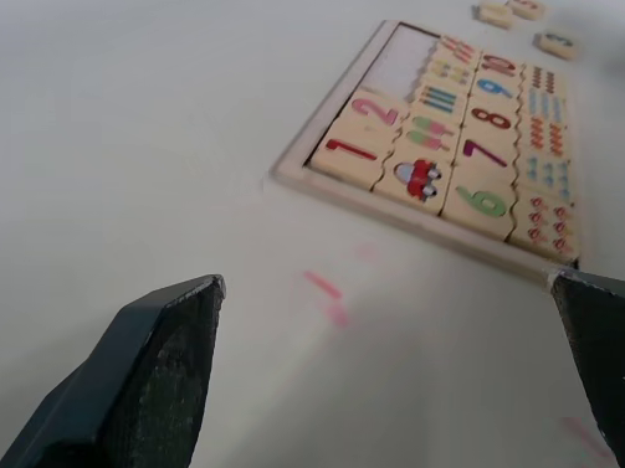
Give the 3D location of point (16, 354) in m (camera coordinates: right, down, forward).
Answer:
(-0.070, 0.029, 0.120)

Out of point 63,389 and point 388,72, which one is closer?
point 63,389

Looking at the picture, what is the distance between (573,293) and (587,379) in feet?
0.05

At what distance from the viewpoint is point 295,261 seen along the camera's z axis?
0.16 m

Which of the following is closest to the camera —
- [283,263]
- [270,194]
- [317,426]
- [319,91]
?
[317,426]

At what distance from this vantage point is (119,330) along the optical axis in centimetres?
7.1

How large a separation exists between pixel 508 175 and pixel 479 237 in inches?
1.88

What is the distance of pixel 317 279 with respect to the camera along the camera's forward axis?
0.507 ft

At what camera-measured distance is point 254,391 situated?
125 mm

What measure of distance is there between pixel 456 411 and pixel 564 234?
0.10 m

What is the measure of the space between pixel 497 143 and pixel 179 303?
0.637 feet

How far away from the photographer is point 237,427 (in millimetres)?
117

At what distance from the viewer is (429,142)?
217mm

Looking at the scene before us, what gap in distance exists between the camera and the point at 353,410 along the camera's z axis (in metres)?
0.13

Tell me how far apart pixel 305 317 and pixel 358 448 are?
4.0 cm

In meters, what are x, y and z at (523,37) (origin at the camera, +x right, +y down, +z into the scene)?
(0.156, -0.145, 0.350)

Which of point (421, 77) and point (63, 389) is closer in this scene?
point (63, 389)

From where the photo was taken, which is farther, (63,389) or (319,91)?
(319,91)

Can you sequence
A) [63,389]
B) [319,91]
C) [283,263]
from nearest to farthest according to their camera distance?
[63,389] < [283,263] < [319,91]

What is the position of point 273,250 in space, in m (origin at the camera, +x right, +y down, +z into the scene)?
(-0.012, 0.005, 0.159)

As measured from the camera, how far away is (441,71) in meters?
0.27

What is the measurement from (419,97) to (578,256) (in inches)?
4.36

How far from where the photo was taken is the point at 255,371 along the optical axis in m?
0.13
